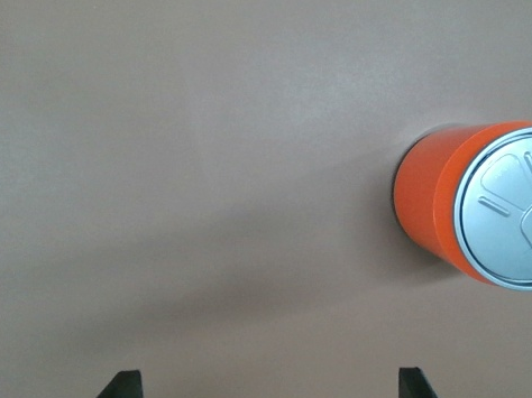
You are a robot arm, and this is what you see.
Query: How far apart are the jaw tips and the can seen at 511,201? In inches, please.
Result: 13.9 inches.
